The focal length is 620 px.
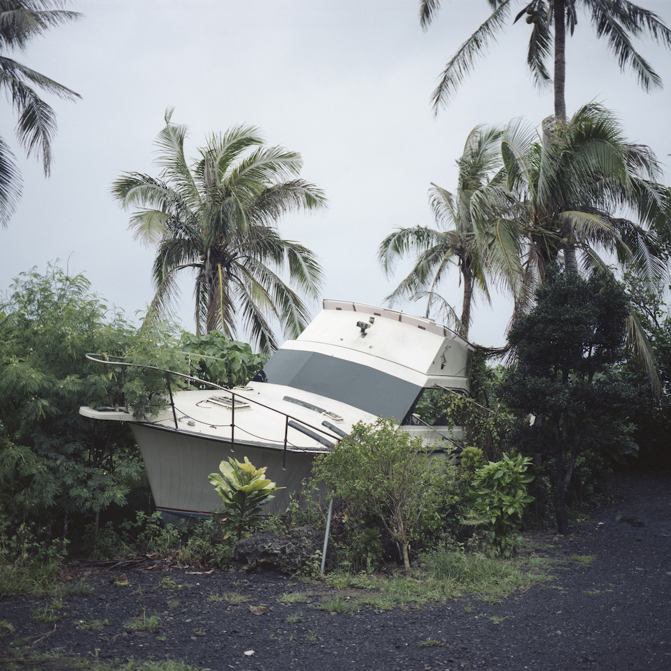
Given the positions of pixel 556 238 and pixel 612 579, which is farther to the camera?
pixel 556 238

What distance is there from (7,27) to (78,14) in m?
2.15

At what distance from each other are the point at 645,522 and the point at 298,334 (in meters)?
10.6

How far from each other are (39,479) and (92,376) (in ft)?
4.50

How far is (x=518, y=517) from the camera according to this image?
28.5 feet

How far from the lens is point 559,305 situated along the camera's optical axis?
10.5 m

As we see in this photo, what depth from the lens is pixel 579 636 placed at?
5.64m

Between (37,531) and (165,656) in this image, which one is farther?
(37,531)

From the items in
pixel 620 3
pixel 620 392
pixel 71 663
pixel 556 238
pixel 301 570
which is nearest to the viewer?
pixel 71 663

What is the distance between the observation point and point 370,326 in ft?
36.2

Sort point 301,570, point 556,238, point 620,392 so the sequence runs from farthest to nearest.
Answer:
point 556,238
point 620,392
point 301,570

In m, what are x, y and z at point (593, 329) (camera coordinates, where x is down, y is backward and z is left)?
(-0.10, -10.29, -4.27)

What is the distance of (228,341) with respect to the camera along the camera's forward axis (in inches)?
525

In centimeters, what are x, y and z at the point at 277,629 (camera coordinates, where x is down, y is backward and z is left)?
(270, -571, 53)

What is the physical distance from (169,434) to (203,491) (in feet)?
2.95

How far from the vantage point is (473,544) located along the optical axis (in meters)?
8.45

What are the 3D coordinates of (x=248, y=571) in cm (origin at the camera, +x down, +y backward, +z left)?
(281, -740, 104)

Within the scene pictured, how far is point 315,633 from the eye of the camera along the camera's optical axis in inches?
221

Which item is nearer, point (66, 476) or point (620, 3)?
point (66, 476)

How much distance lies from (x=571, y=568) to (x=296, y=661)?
4808 mm

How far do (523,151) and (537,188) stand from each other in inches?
36.3

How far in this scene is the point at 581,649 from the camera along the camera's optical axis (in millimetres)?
5344

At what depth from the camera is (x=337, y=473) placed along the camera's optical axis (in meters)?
7.66
